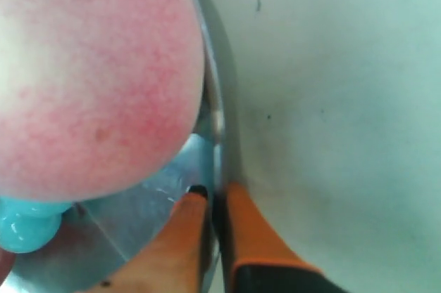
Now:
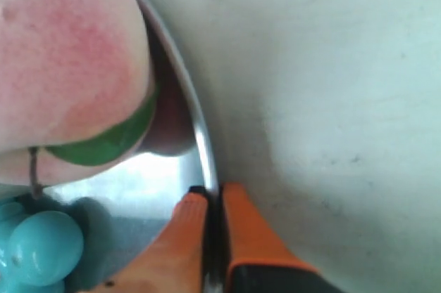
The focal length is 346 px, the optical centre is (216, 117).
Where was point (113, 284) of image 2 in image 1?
on the gripper
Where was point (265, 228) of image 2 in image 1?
on the gripper
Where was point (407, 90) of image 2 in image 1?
out of view
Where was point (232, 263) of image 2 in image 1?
on the gripper
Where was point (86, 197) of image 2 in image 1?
out of view
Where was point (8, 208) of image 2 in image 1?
out of view
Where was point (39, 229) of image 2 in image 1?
out of view
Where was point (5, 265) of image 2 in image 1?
out of view
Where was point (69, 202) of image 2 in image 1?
out of view
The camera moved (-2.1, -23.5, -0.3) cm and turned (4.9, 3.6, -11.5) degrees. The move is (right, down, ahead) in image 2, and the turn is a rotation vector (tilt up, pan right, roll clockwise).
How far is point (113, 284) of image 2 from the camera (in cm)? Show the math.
Match in image 1: it moves with the camera, so can't triangulate
Estimated depth ≈ 6.3 cm
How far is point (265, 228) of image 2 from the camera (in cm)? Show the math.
Match in image 1: it moves with the camera, so can't triangulate
Estimated depth ≈ 8.7 cm
